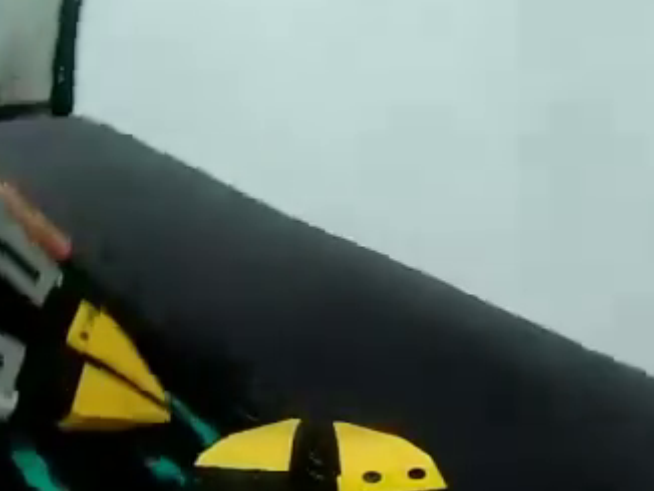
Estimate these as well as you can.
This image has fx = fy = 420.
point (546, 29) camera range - 28cm
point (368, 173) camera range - 42cm
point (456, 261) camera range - 39cm
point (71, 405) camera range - 12cm
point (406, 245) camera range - 42cm
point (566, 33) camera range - 27cm
